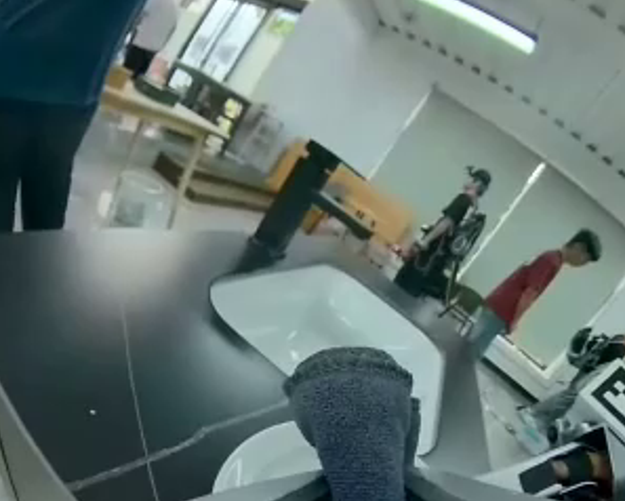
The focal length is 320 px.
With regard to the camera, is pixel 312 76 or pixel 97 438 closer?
pixel 97 438

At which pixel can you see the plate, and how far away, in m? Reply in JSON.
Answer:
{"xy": [266, 453], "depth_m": 0.174}

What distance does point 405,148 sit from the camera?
168.05 inches

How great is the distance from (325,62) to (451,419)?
4.94 m

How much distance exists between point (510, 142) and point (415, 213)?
160.2 centimetres

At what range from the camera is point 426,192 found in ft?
13.66

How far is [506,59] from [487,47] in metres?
0.25

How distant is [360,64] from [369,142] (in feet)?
3.87

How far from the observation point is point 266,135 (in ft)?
14.32

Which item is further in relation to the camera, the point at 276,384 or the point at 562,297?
the point at 562,297

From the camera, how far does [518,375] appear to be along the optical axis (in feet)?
11.10

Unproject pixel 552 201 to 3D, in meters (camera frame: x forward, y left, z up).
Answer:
(3.497, -3.054, 0.759)

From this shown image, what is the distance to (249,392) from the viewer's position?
22.5 cm

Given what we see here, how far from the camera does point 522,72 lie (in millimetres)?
3007

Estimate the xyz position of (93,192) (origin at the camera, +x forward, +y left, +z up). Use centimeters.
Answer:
(218.1, 160.1, 46.8)

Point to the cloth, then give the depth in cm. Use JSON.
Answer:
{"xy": [360, 481], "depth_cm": 7.5}

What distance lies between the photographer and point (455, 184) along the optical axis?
4016mm

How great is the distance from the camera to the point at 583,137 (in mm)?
3087

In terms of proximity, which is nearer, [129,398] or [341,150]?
[129,398]
